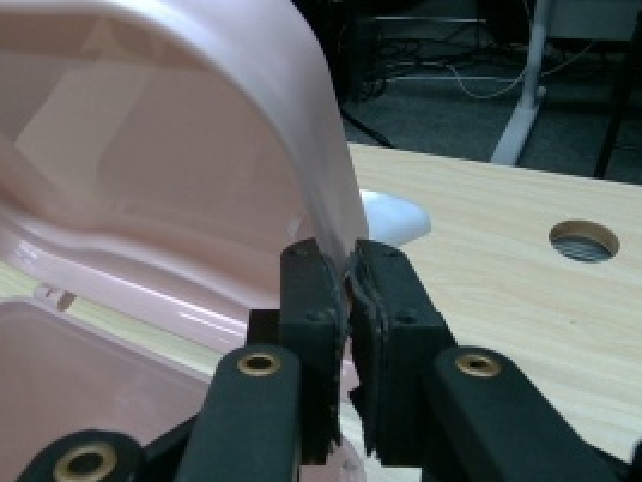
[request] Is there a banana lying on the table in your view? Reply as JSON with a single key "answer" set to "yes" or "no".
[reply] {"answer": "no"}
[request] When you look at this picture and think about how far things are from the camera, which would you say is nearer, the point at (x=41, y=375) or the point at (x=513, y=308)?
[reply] point at (x=41, y=375)
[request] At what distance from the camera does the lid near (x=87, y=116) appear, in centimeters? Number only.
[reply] 17.6
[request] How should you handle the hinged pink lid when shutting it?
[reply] Swing it down gently about its hinge
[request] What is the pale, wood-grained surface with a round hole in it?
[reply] A table or desk top
